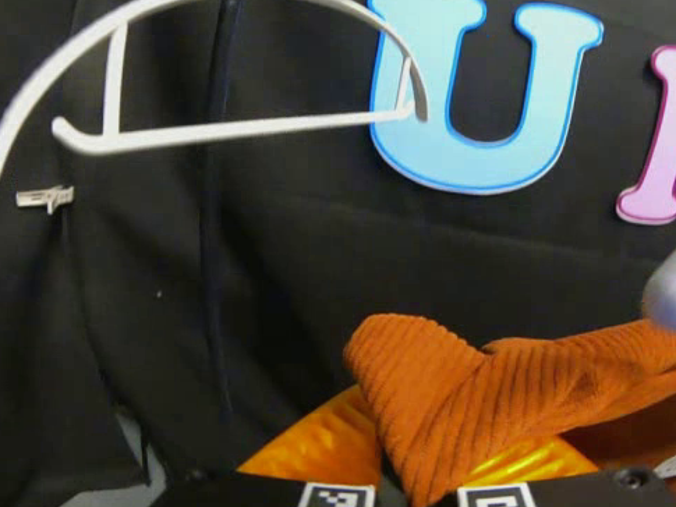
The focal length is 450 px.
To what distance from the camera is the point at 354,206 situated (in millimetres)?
615

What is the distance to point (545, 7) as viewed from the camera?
44.7 centimetres

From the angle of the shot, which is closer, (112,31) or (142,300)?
(112,31)

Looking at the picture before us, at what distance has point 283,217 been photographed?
2.121ft

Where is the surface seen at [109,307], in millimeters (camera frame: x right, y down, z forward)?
(-455, 141, 805)

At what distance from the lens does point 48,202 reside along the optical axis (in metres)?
0.682

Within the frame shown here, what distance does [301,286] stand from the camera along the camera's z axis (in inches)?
26.97

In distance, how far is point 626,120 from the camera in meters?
0.485

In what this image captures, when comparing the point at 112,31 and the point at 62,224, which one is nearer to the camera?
the point at 112,31

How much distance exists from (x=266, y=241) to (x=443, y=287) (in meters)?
0.271

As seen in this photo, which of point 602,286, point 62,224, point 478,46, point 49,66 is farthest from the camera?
point 62,224

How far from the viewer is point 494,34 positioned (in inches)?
18.91

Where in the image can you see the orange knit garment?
[531, 389]

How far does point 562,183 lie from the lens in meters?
0.537

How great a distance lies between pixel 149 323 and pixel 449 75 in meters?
0.711

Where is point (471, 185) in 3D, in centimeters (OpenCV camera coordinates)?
(17.7, -9.9, 56.5)

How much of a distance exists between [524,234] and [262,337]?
18.15 inches

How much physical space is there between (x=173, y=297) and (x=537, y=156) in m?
0.644
